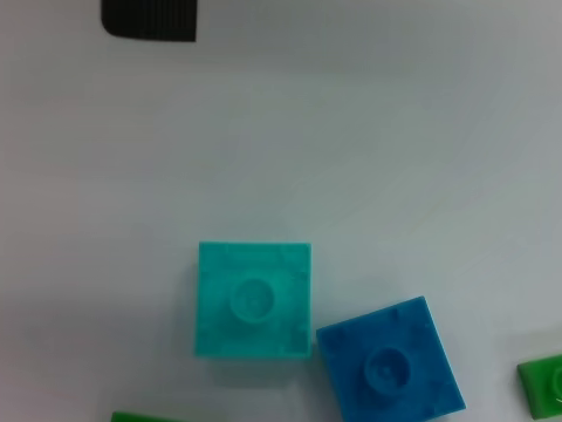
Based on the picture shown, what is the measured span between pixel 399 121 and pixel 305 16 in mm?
47

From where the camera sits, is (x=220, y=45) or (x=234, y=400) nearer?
(x=234, y=400)

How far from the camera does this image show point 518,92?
0.735 feet

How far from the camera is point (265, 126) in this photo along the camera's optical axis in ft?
0.725

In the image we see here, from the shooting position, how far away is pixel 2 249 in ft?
0.688

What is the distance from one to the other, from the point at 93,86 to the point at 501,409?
155 mm

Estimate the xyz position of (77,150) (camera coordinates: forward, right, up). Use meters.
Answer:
(0.219, -0.061, 0.018)

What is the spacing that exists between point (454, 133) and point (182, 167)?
84 millimetres

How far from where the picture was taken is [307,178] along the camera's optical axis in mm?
216

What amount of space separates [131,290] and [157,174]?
36 millimetres

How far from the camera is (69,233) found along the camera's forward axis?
0.211 m

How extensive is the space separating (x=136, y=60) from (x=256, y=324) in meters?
0.093

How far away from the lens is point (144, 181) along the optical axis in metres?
0.216

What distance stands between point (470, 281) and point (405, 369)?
0.115 feet

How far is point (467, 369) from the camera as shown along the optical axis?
0.200 meters

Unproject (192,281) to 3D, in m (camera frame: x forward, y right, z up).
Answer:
(0.207, -0.026, -0.021)

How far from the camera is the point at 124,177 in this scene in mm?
216

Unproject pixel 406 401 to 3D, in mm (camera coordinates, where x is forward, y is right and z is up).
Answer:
(189, 33, -51)

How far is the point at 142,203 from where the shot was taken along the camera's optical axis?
214 millimetres

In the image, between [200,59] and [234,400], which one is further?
[200,59]
